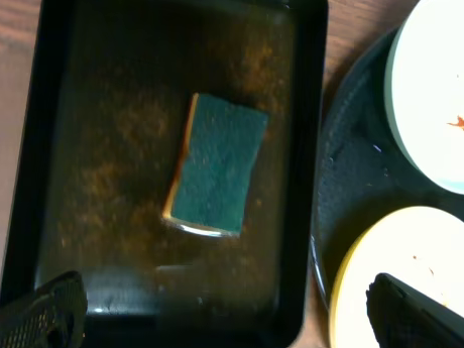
(1) In gripper-forward terms, how far away is the sponge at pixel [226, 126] from the tips, in inches? Round it.
Solution: About 6 inches.
